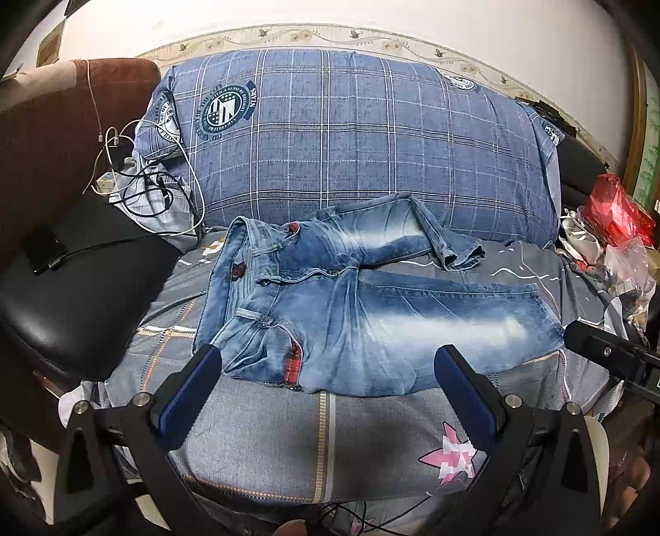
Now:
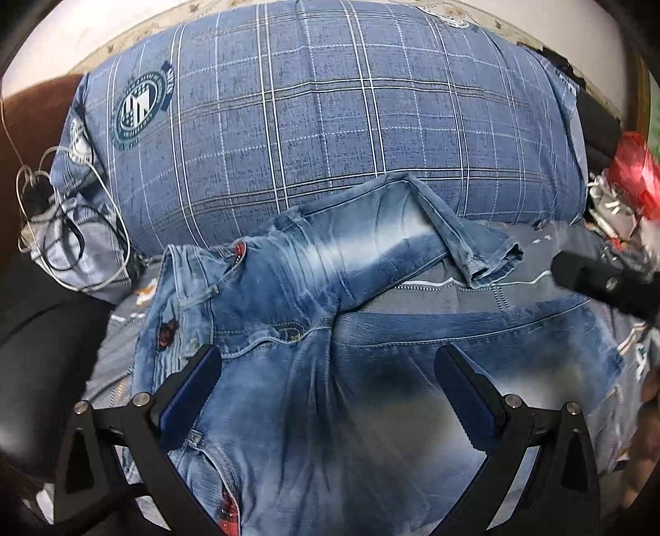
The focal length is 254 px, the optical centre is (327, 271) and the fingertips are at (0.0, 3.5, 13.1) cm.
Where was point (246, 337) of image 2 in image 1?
[302, 273]
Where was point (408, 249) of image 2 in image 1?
[405, 241]
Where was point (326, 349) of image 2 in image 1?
[355, 278]
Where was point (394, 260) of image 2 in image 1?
[396, 245]
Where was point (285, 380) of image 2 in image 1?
[329, 293]
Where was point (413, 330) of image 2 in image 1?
[405, 282]
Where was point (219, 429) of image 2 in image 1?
[287, 314]
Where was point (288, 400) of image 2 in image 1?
[332, 303]
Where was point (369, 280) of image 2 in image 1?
[379, 253]
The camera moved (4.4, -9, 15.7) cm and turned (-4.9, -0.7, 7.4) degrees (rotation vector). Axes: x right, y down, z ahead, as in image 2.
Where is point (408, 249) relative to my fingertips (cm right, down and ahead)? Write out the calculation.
Same point in image 1: (405, 241)
Lens distortion: small
Corrected for the turn = (405, 241) rotated by (4.9, 0.7, -7.4) degrees = (404, 208)
Parallax in y = 208 - 249 = -41 px
Pixels from centre = 208 - 271 = -63 px
Depth = (focal length × move down - pixels from centre × move ahead) / parallax = (254 × (-9) - (-63) × 15.7) / (-41) = (-2286 - (-989.1)) / (-41) = -1296.9 / (-41) = 31.6 cm
Right of the camera ≈ 10.5 cm
Down from the camera ≈ -2.9 cm
From the fingertips = (right, down, depth) - fingertips = (10.5, -2.9, 31.6) - (0.0, 3.5, 13.1) = (10.5, -6.4, 18.5) cm
If I closed now, would that point be between the fingertips? no
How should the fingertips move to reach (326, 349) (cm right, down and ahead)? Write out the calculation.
Same point in image 1: (355, 278)
Lens distortion: small
Corrected for the turn = (355, 278) rotated by (4.9, 0.7, -7.4) degrees = (357, 252)
Parallax in y = 252 - 349 = -97 px
Pixels from centre = 252 - 271 = -19 px
Depth = (focal length × move down - pixels from centre × move ahead) / parallax = (254 × (-9) - (-19) × 15.7) / (-97) = (-2286 - (-298.3)) / (-97) = -1987.7 / (-97) = 20.5 cm
Right of the camera ≈ -0.1 cm
Down from the camera ≈ 6.5 cm
From the fingertips = (right, down, depth) - fingertips = (-0.1, 6.5, 20.5) - (0.0, 3.5, 13.1) = (-0.1, 3.0, 7.4) cm
If I closed now, would that point be between the fingertips? no
